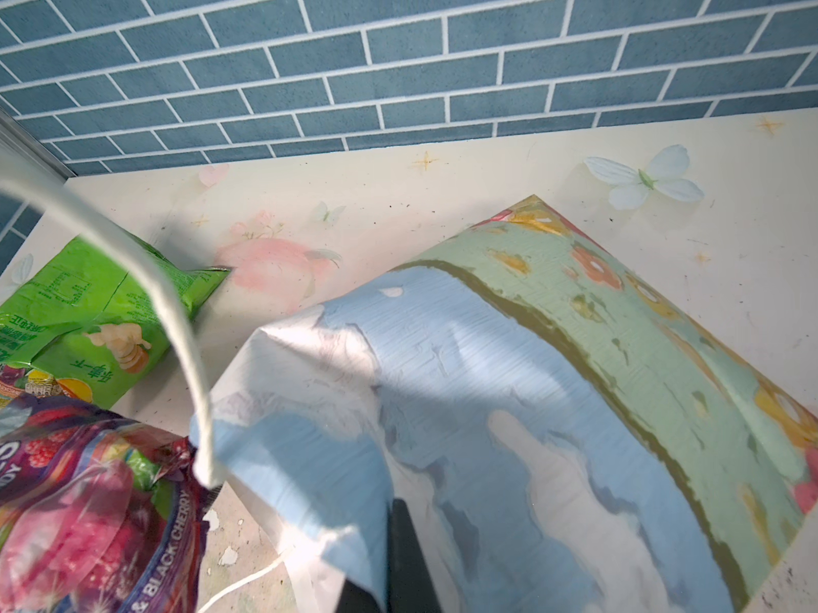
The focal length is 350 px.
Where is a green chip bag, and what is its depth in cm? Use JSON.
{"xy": [75, 334], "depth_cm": 30.7}
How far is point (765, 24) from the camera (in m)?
0.35
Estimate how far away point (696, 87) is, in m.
0.40
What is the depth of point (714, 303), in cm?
31.4
